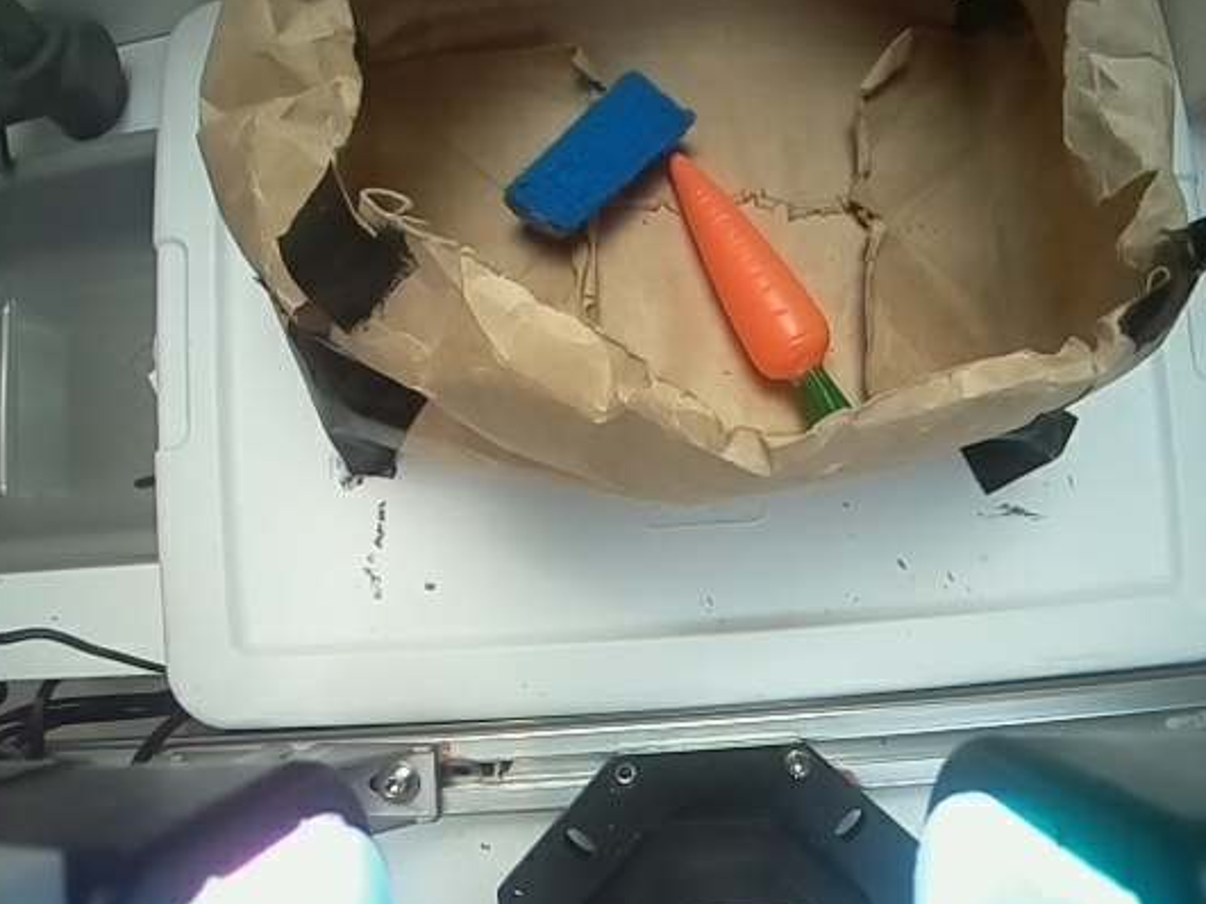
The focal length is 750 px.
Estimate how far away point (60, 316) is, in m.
0.29
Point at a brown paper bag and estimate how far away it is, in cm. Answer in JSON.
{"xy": [966, 191], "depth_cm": 27.5}
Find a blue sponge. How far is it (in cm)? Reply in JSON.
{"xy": [632, 123], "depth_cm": 25.9}
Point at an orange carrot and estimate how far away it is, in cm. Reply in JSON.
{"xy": [775, 316], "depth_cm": 25.7}
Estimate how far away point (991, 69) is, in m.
0.27
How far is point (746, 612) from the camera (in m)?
0.28
